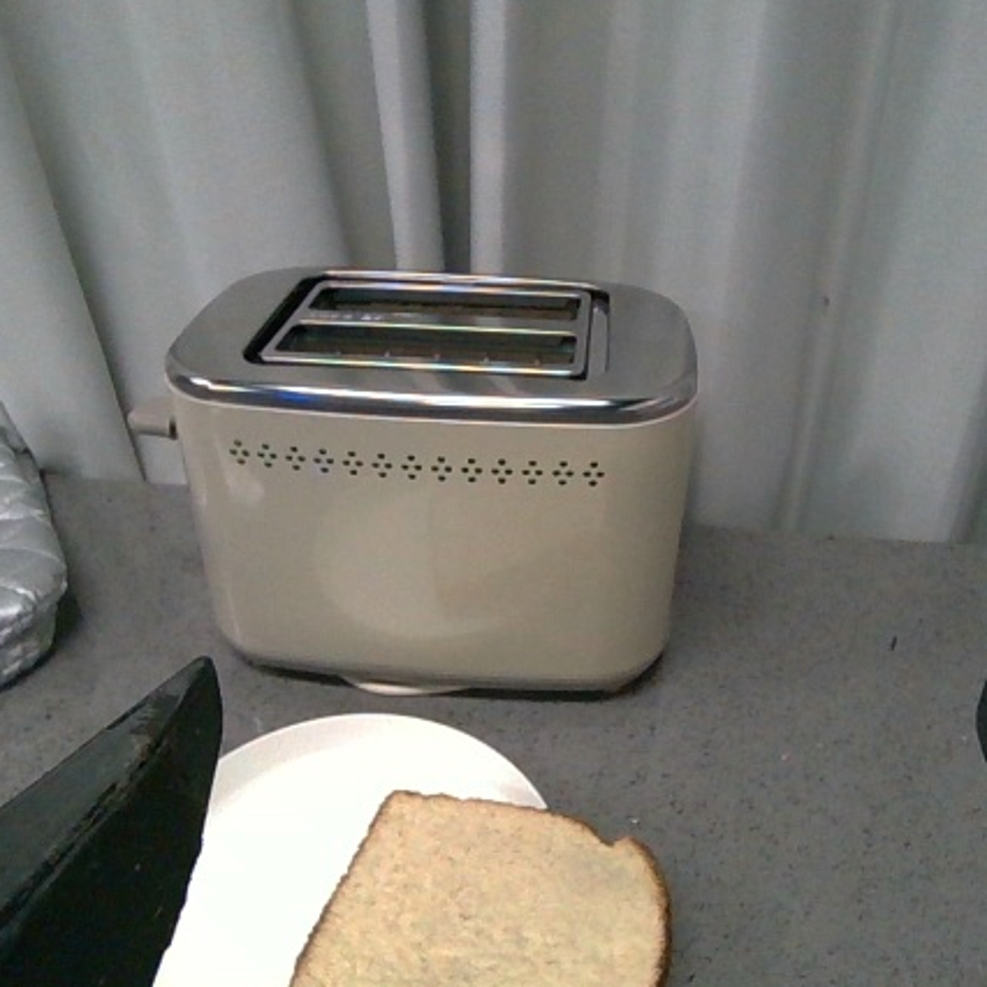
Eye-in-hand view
How far must the fingertips go to be at the plate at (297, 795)? around 14.7 inches
Does the toaster lie closer than 5.2 inches to the tips of the claw? (Y/N) N
Gripper-to-bread alignment offset, please. 0.9 inches left, 10.1 inches down
How much more forward travel do the fingers need to be level with the bread? around 5.9 inches
